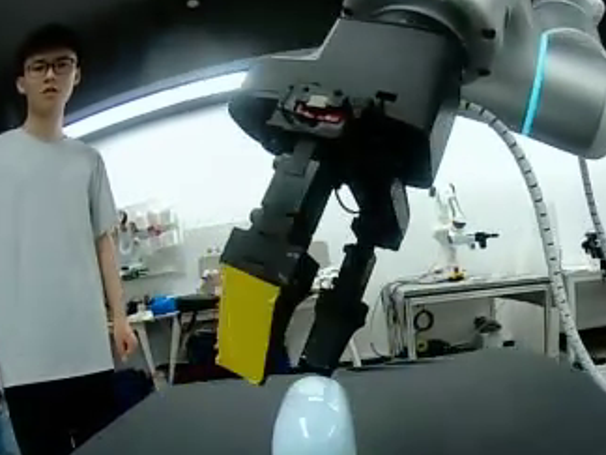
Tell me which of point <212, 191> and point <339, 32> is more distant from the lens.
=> point <212, 191>
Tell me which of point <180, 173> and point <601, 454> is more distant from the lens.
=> point <180, 173>
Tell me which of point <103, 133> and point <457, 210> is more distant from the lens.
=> point <103, 133>
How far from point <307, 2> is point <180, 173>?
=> about 179 centimeters
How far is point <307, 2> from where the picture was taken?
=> about 286 centimeters
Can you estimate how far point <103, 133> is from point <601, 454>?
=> about 409 centimeters
